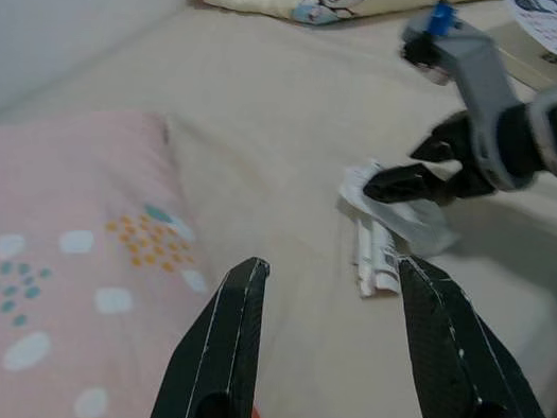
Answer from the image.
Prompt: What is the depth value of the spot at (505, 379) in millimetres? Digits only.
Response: 67

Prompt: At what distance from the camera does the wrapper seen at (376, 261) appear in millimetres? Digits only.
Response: 357

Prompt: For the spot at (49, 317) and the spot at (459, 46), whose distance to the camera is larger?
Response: spot at (459, 46)

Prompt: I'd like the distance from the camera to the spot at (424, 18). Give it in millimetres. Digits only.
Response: 272

